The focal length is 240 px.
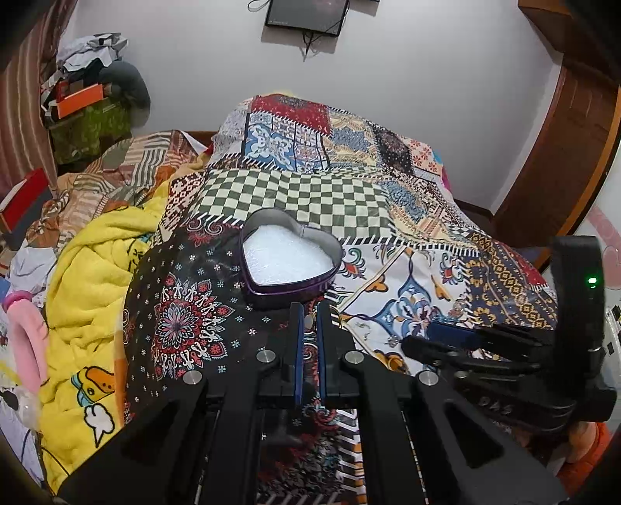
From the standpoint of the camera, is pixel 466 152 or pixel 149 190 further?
pixel 466 152

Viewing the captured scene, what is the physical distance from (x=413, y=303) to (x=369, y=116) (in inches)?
56.00

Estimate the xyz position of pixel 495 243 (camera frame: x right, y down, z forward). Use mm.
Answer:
(326, -12, 331)

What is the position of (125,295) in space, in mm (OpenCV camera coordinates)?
(-242, 58, 236)

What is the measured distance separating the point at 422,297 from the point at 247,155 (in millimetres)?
418

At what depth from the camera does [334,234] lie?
0.286 m

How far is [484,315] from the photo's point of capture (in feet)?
0.844

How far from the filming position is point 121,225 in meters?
0.271

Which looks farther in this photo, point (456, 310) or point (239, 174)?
point (239, 174)

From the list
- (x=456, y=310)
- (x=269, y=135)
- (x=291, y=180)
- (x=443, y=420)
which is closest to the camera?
(x=443, y=420)

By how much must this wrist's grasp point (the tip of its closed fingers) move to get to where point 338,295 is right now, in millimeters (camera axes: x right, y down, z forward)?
(26, 9, 98)

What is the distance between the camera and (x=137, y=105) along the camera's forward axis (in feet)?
3.193

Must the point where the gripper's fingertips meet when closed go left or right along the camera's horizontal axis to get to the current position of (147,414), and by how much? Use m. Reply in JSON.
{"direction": "left", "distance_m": 0.046}

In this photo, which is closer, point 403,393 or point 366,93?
point 403,393

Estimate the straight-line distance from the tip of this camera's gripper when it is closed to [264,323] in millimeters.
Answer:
75

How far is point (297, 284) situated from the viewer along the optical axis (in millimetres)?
190

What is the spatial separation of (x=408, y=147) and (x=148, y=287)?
2.777 ft

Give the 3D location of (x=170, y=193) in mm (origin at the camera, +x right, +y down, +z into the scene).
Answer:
(-222, -89, 321)

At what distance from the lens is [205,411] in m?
0.056

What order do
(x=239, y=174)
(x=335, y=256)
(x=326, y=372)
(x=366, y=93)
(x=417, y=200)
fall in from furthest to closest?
(x=366, y=93)
(x=417, y=200)
(x=239, y=174)
(x=335, y=256)
(x=326, y=372)

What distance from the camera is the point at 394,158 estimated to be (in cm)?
66.7

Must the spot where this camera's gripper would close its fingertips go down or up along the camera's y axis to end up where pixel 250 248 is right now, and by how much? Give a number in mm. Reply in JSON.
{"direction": "up", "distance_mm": 37}

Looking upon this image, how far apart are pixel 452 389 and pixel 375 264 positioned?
217 millimetres

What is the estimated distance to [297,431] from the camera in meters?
0.127

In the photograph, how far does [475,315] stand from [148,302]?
39.6 cm

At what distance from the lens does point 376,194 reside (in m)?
0.319

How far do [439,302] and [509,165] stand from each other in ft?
7.419
